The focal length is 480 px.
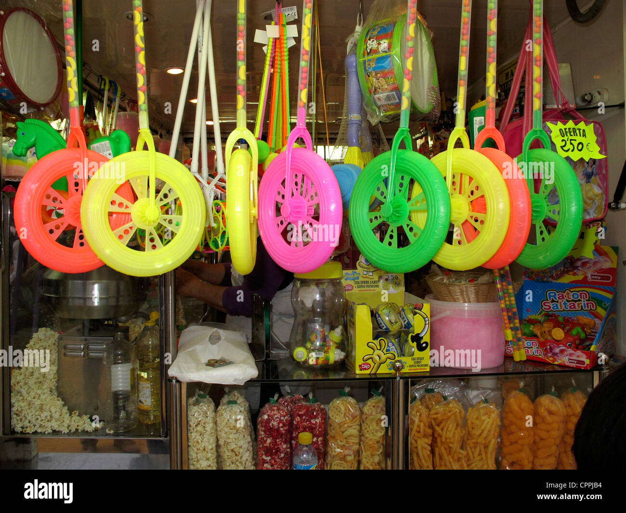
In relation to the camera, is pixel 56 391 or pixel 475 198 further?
pixel 56 391

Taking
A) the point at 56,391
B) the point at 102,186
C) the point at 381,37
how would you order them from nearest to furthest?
1. the point at 102,186
2. the point at 381,37
3. the point at 56,391

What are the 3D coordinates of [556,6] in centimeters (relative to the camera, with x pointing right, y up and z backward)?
(76, 78, -150)

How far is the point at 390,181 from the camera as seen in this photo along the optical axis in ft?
2.97

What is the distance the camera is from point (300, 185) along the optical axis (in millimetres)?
911

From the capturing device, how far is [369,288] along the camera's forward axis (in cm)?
148

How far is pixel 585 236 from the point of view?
1.45m

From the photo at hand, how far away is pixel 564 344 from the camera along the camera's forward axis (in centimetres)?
141

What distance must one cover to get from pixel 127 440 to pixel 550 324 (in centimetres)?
127

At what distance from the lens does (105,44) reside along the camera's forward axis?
1698 mm

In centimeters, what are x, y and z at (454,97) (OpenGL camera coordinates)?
(63, 71, -216)

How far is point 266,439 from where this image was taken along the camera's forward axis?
135 centimetres

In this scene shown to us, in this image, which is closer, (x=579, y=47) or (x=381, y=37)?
(x=381, y=37)

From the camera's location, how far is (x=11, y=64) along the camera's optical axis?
118 cm

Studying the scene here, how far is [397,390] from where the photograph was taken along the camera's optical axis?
133 centimetres

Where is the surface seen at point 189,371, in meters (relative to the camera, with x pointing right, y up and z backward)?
(-0.32, -0.30, -1.26)

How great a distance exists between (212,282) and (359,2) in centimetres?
142

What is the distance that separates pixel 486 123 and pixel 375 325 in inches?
25.5

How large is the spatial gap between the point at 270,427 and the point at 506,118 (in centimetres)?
106

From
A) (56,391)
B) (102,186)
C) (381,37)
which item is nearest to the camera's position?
(102,186)

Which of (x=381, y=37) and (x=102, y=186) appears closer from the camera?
(x=102, y=186)

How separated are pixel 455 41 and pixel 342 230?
94 centimetres

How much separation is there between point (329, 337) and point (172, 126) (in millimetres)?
2023
